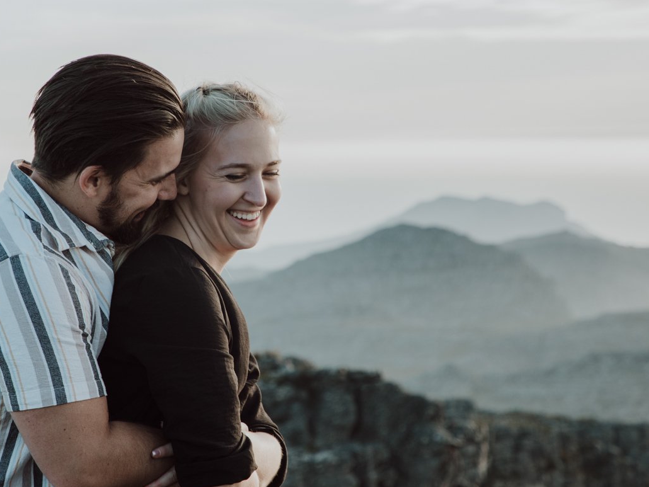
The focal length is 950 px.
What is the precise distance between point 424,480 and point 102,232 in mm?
18199

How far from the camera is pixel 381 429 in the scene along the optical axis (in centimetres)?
2116

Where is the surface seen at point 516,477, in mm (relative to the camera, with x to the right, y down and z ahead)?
(6499, 7925, 32806)

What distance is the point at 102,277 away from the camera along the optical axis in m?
3.54

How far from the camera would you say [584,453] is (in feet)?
118

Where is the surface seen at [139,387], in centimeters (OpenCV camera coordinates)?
(-70, 54, 356)

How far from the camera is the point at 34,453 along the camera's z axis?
3.23 metres

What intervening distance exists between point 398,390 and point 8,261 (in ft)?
61.9

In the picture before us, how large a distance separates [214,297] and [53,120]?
881mm

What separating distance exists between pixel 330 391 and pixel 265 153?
56.7 feet

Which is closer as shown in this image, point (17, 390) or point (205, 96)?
point (17, 390)

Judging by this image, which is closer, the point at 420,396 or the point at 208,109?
the point at 208,109

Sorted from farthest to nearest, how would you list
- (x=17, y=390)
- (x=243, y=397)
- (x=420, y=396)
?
(x=420, y=396) > (x=243, y=397) > (x=17, y=390)

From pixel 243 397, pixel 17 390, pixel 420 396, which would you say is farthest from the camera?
pixel 420 396

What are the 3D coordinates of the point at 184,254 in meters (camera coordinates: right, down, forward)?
(-0.55, 0.04, 3.72)

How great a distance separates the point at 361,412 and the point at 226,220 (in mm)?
17572

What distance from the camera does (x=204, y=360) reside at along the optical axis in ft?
11.1

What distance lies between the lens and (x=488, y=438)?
33.1 meters

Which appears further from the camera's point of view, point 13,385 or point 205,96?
point 205,96

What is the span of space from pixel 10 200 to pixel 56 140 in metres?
0.29

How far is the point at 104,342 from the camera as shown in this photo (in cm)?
354

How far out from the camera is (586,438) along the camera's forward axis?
37.5m

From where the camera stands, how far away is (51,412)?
3179 millimetres
